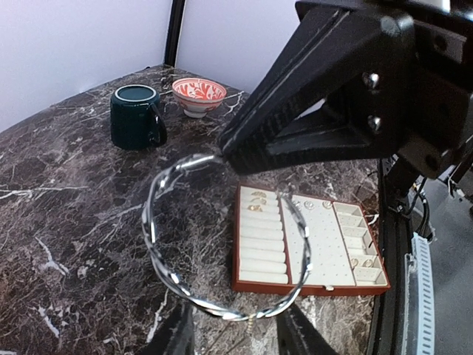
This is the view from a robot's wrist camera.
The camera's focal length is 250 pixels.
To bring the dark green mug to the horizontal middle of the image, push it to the right.
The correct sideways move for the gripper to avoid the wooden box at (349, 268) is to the left.
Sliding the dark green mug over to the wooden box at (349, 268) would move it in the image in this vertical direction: down.
